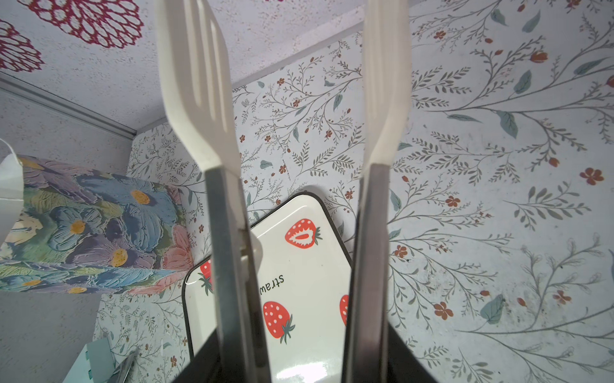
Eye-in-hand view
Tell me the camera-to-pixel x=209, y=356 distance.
6.2 centimeters.
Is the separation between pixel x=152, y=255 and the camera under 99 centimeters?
Yes.
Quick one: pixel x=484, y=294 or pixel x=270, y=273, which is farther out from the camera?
Pixel x=270, y=273.
